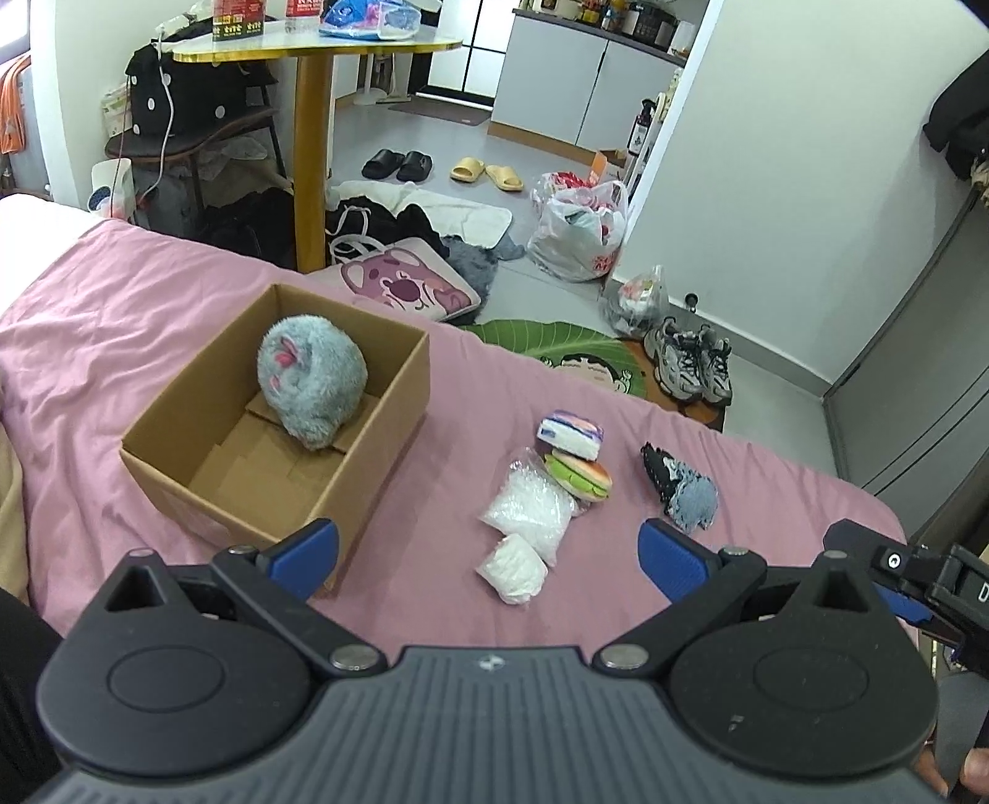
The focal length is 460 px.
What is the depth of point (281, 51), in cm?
43.9
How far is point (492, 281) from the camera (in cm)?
133.0
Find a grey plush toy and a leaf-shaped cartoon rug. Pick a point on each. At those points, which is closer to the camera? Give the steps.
Grey plush toy: pixel (310, 367), depth: about 33.2 cm
Leaf-shaped cartoon rug: pixel (568, 347), depth: about 121.1 cm
Comparison: 33.2 < 121.1
Answer: grey plush toy
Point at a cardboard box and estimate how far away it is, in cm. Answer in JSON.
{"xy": [207, 448], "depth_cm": 33.6}
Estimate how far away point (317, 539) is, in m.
0.119
